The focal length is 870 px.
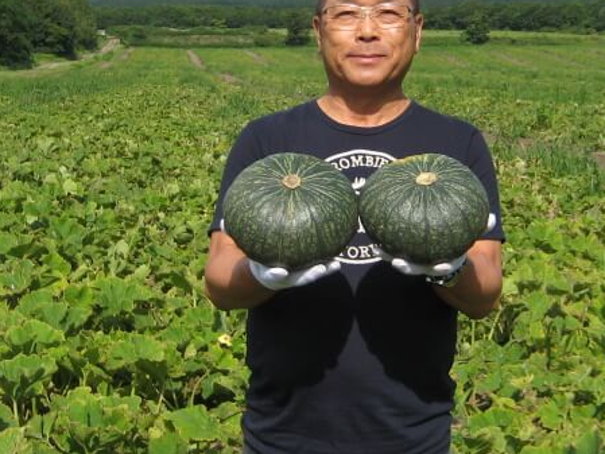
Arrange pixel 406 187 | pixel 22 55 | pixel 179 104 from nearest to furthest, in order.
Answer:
pixel 406 187 → pixel 179 104 → pixel 22 55

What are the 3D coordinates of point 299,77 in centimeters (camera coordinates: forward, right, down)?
(4404, -13, -771)

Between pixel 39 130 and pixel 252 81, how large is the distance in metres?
24.6

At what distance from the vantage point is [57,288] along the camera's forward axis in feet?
18.8

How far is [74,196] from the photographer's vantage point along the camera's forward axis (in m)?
9.45

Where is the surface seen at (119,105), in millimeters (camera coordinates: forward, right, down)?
(22888, -4825, -3222)

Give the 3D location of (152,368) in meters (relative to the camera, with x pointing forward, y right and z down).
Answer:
(4.37, -0.73, 0.69)

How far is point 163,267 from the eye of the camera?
6.53 meters

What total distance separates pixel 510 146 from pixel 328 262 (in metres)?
14.0

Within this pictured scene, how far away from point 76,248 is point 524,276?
3546 millimetres

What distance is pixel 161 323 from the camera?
5508mm

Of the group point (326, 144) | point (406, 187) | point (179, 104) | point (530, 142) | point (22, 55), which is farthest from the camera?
point (22, 55)

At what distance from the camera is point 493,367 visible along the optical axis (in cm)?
488

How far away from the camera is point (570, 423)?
154 inches

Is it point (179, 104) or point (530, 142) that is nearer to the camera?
point (530, 142)

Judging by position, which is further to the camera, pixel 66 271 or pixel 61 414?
pixel 66 271

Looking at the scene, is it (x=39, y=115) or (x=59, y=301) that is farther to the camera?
(x=39, y=115)

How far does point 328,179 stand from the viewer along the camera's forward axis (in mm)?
1972

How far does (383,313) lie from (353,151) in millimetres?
445

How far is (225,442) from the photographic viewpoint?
3777 millimetres

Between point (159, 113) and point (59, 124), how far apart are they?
3.06 m

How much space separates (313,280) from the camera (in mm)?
1927

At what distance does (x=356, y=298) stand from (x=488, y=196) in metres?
0.43
